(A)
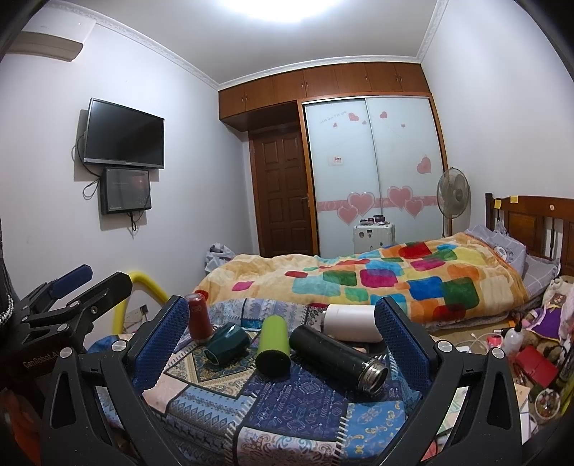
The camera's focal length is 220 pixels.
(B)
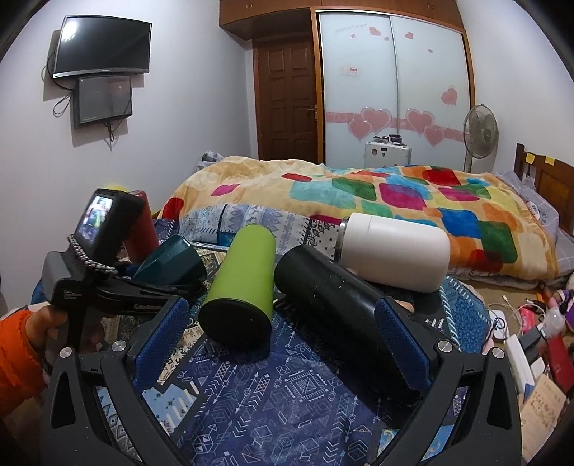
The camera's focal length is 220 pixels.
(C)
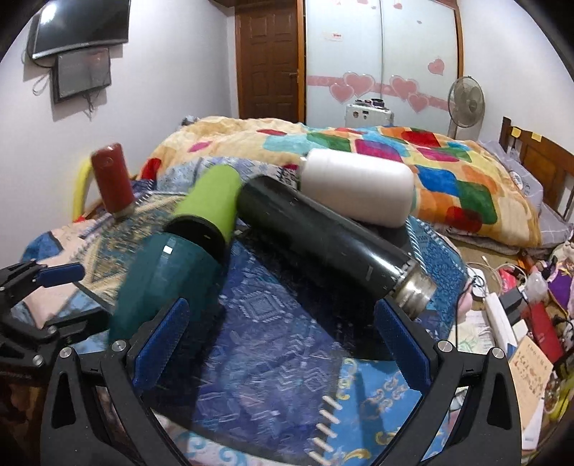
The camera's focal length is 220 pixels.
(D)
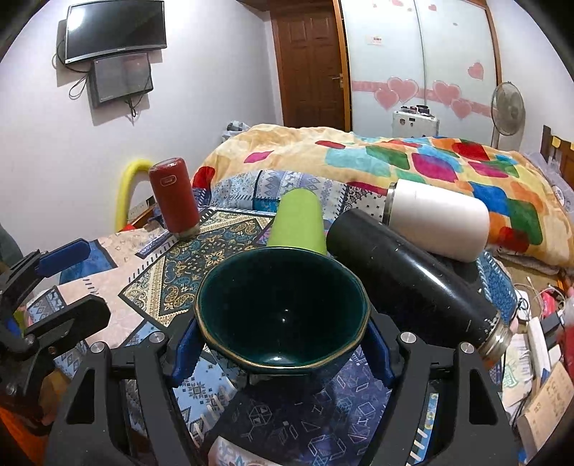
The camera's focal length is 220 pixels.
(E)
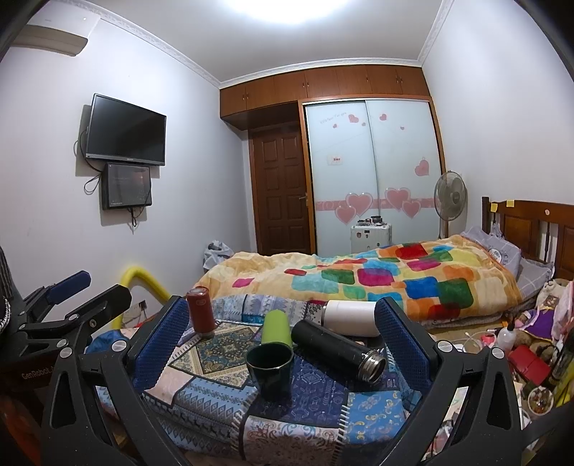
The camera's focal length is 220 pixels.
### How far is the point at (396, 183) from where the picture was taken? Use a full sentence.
The camera is separated from the point at (396, 183) by 201.8 centimeters.

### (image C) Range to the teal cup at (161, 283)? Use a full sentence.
The range from the camera to the teal cup at (161, 283) is 10.9 centimeters.

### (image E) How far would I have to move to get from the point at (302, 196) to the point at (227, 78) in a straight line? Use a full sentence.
The 3D distance between the point at (302, 196) and the point at (227, 78) comes to 187.9 centimeters.

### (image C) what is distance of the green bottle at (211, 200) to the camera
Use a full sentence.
The green bottle at (211, 200) lies at roughly 20.3 centimeters from the camera.

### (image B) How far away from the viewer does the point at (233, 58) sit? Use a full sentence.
Relative to the camera, the point at (233, 58) sits at a depth of 191.4 centimeters.

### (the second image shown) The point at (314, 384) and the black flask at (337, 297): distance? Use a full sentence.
A straight line from the point at (314, 384) to the black flask at (337, 297) would be 7.7 centimeters long.

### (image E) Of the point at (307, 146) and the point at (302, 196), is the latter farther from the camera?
yes

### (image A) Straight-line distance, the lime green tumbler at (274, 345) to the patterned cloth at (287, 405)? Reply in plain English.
Straight-line distance, the lime green tumbler at (274, 345) to the patterned cloth at (287, 405): 11.9 centimeters.

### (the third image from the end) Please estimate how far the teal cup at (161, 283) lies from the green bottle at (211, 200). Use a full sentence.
The vector from the teal cup at (161, 283) to the green bottle at (211, 200) has a length of 11.2 centimeters.

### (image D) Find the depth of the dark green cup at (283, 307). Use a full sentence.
The range from the camera to the dark green cup at (283, 307) is 13.1 centimeters.

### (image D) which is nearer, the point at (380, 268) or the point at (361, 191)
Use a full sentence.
Depth-wise, of the point at (380, 268) and the point at (361, 191), the nearer is the point at (380, 268).

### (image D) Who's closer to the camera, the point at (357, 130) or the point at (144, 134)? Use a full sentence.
From the camera's viewpoint, the closer of the point at (357, 130) and the point at (144, 134) is the point at (144, 134).

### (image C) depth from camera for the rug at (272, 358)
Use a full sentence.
Looking through the camera, the rug at (272, 358) is about 13.6 centimeters away.

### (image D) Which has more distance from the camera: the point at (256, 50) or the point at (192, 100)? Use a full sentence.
Of the point at (192, 100) and the point at (256, 50), the one sitting further away is the point at (256, 50).

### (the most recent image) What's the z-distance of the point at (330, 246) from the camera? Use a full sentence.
The scene depth at the point at (330, 246) is 233.7 centimeters.

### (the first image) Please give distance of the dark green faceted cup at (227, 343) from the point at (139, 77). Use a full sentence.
The 3D distance between the dark green faceted cup at (227, 343) and the point at (139, 77) comes to 196.5 centimeters.

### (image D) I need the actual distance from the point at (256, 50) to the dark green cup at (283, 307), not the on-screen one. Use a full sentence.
The distance from the point at (256, 50) to the dark green cup at (283, 307) is 278.6 centimeters.

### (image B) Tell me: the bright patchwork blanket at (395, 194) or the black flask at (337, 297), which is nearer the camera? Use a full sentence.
Measured from the camera, the closer of the bright patchwork blanket at (395, 194) and the black flask at (337, 297) is the black flask.

